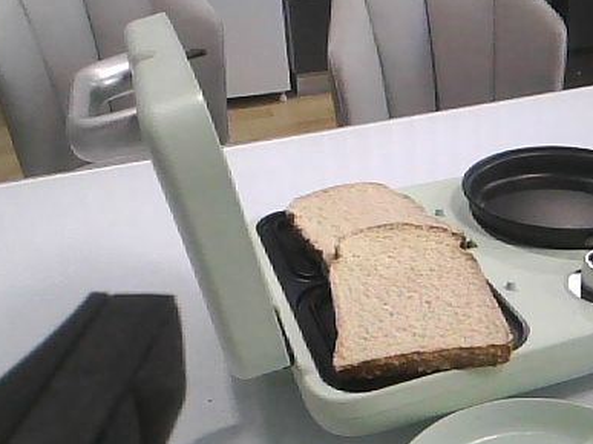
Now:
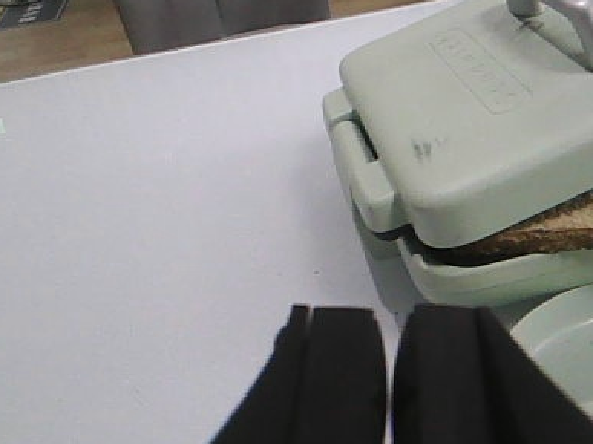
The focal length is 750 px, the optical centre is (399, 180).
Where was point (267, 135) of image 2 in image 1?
[161, 260]
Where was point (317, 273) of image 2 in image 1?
[211, 402]
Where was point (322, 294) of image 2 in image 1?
[213, 421]
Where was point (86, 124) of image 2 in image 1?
out of view
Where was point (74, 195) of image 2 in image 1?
out of view
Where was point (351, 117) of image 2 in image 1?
hidden
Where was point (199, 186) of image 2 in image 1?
hidden
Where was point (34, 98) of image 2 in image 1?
out of view
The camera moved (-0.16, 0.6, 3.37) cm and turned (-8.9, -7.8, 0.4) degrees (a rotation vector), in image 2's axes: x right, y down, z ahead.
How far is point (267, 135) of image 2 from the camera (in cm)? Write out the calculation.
Match in image 1: (161, 260)
Lens distortion: small
Without the rotation = (161, 260) rotated by (8.9, 7.8, -0.4) degrees = (270, 144)
Disparity in y = 144 - 135 = 9 px, too small to triangulate
Depth by eye ~ 68.2 cm
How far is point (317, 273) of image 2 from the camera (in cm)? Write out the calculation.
Match in image 1: (211, 402)
Lens distortion: small
Without the rotation = (211, 402) rotated by (8.9, 7.8, -0.4) degrees = (322, 277)
Disparity in x = 322 - 317 = 5 px, too small to triangulate
Depth by eye ~ 50.8 cm
